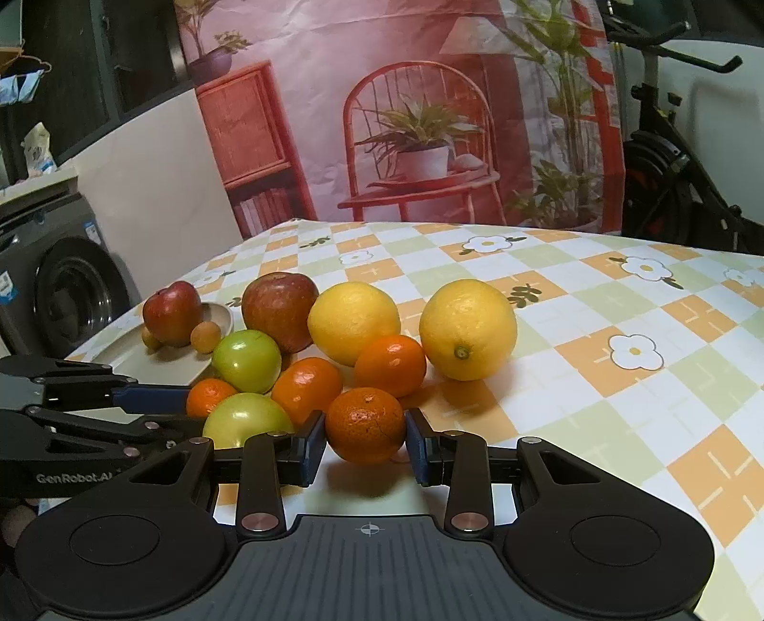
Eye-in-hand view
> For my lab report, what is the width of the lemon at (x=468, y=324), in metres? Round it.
Roughly 0.05 metres.
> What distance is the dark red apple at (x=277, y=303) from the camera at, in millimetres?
Roughly 247 millimetres.
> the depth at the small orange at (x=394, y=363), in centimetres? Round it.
Roughly 19 centimetres.
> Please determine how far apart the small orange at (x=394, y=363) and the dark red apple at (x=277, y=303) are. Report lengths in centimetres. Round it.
Roughly 10 centimetres.
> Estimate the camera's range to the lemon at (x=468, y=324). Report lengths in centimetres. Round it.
Roughly 17 centimetres.
